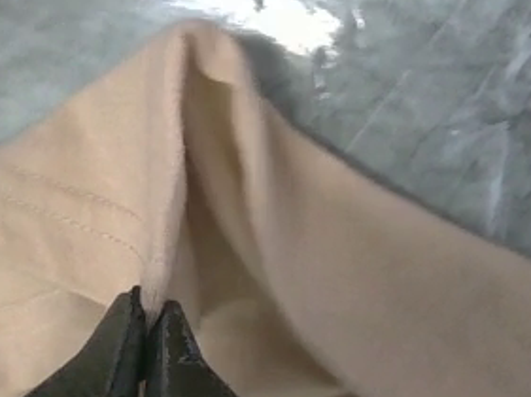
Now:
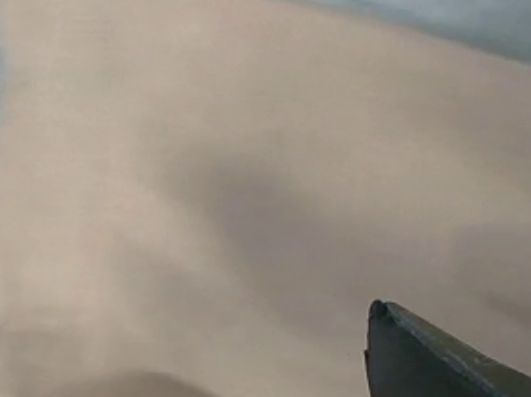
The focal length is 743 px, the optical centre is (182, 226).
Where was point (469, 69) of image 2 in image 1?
out of view
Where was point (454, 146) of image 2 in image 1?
out of view
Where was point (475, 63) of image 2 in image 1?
out of view
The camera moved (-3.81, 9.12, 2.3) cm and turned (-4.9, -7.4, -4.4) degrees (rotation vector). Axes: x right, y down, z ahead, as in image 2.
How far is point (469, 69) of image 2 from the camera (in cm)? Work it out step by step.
Same point in image 1: out of view, so can't triangulate
Depth ≈ 17.1 cm
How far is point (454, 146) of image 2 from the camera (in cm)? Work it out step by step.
Same point in image 1: out of view, so can't triangulate
Depth ≈ 17.6 cm
